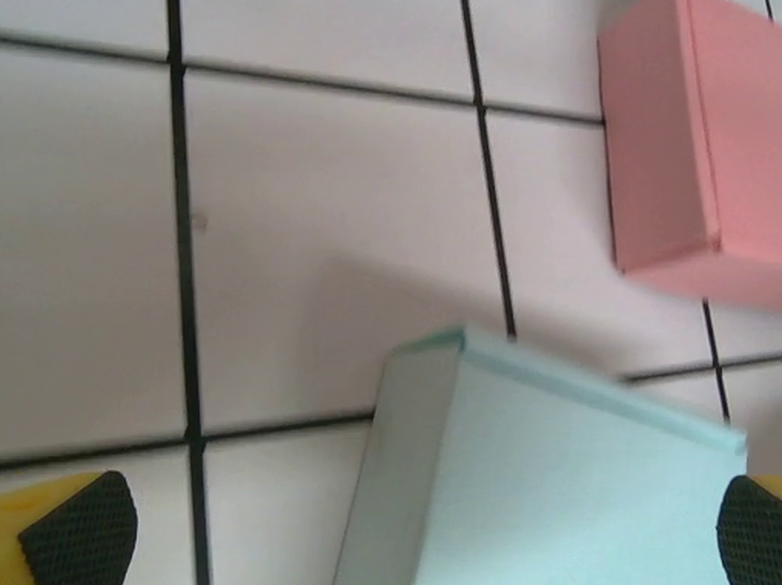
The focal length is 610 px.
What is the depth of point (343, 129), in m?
0.185
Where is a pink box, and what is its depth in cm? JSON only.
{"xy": [761, 148], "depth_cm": 21.2}
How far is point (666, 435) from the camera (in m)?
0.164
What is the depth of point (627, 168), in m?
0.225
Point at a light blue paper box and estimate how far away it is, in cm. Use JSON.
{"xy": [538, 501], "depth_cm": 14.1}
